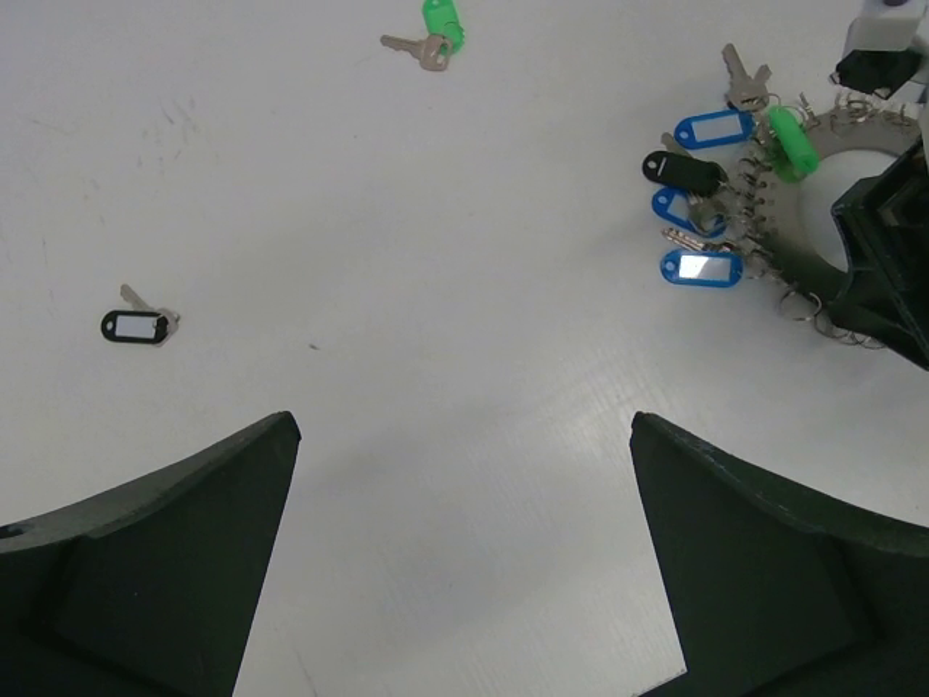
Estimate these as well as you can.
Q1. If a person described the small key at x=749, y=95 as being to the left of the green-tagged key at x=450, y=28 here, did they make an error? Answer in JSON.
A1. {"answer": "yes"}

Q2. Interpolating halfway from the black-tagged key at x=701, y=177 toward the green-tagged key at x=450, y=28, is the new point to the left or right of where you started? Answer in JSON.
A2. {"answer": "left"}

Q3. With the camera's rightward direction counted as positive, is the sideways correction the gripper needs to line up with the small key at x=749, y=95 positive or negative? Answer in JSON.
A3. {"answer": "positive"}

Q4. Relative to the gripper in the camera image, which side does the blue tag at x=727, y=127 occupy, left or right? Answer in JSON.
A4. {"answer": "right"}

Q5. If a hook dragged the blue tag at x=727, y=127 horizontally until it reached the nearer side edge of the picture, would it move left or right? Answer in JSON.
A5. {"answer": "right"}

